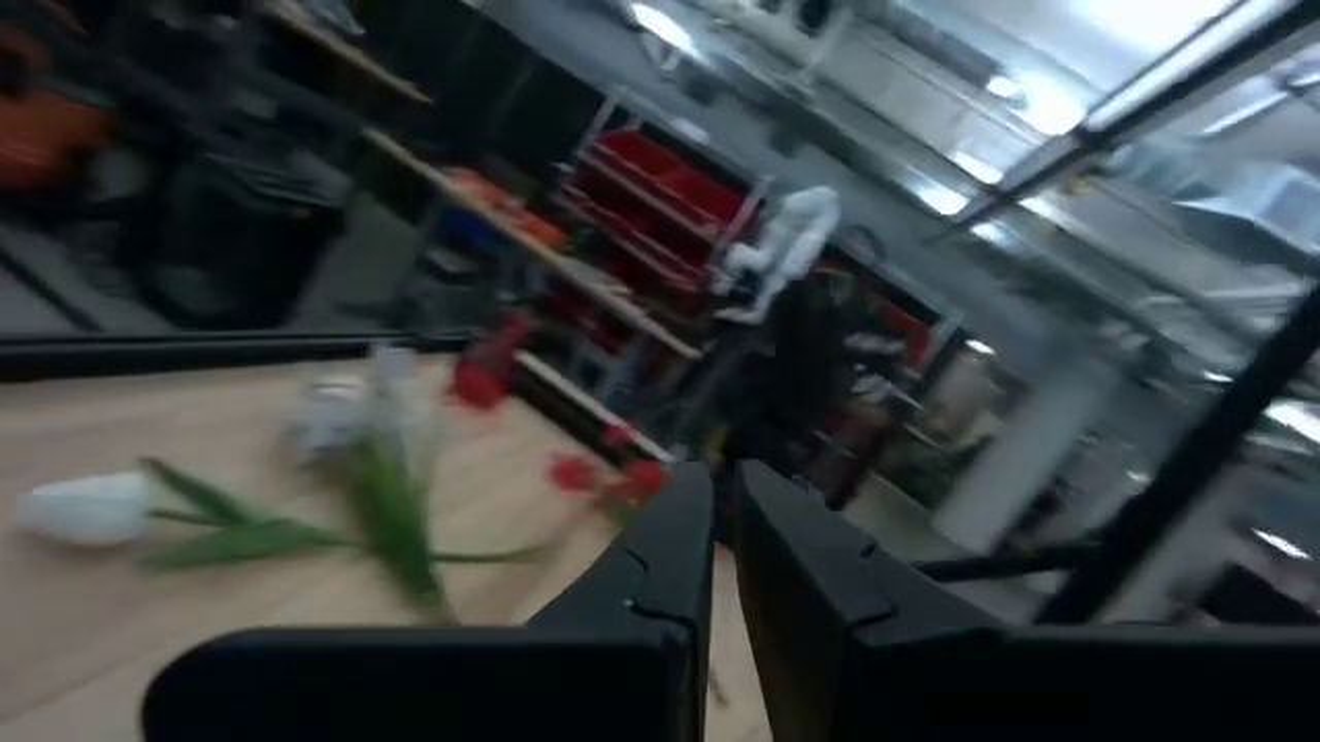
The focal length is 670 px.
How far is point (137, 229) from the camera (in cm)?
228.8
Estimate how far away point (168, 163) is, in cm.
225.3
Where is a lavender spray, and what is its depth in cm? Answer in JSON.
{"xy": [364, 413], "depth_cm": 44.9}
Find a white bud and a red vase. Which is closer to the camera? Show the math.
White bud: at (85, 506), depth: about 27.9 cm
Red vase: at (479, 372), depth: about 70.3 cm
Depths: 27.9 < 70.3
Closer: white bud
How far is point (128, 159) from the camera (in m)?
2.533
